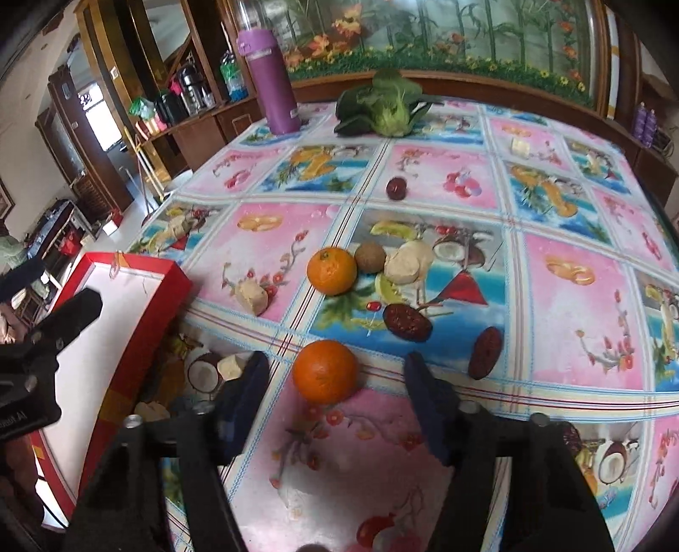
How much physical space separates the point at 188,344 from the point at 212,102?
1.630 meters

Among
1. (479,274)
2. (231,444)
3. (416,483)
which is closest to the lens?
(231,444)

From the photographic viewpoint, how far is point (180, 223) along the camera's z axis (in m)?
0.256

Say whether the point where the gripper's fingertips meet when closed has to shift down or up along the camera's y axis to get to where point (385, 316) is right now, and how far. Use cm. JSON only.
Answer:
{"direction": "up", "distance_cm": 1.9}

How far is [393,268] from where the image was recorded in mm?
166

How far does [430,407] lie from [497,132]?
41.7cm

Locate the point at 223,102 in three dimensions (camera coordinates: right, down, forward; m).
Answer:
(-0.632, -1.035, 1.097)

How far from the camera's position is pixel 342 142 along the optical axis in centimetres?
33.1

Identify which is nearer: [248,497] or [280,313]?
[248,497]

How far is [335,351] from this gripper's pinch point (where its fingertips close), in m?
0.011

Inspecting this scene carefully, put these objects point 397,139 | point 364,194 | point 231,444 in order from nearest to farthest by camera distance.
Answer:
1. point 231,444
2. point 364,194
3. point 397,139

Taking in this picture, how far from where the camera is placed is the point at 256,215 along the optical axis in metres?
0.255

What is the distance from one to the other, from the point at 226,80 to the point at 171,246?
1313 millimetres

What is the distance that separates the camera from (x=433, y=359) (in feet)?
0.449

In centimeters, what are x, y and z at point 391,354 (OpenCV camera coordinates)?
(3.1, 3.9, 14.4)

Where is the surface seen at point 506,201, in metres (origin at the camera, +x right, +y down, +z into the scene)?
(0.162, -0.081, 0.202)

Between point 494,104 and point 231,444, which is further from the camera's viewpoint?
point 494,104

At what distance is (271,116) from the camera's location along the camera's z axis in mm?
386

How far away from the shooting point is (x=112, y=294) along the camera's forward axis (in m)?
0.215

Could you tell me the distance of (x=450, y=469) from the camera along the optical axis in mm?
98

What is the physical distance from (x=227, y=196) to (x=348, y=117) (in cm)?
19.7

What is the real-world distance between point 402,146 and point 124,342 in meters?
0.378

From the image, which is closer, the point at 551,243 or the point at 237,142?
the point at 551,243

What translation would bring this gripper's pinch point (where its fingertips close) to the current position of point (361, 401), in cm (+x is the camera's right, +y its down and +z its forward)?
(1.3, 2.5, 0.2)

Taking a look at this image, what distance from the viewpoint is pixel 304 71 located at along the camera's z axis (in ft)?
3.084

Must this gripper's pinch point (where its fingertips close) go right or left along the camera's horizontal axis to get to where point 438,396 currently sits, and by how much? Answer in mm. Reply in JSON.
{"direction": "right", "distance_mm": 34}

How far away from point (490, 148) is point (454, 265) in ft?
0.759
